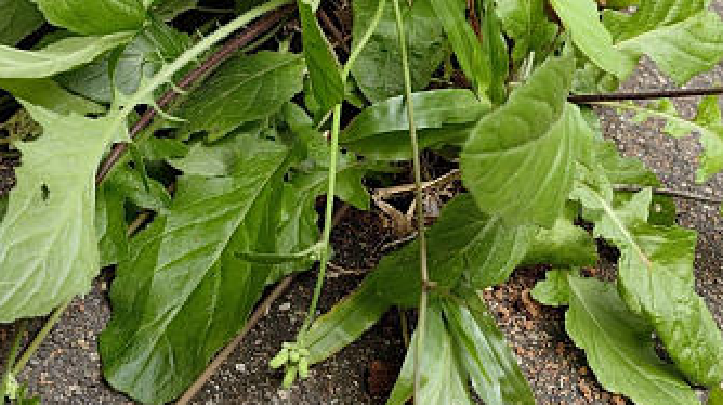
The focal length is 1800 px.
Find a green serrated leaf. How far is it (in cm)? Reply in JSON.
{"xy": [191, 280], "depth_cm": 59.3}
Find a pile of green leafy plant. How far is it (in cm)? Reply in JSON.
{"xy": [306, 68], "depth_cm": 62.9}
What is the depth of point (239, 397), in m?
0.60
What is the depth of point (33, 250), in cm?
55.9
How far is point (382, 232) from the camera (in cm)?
66.2
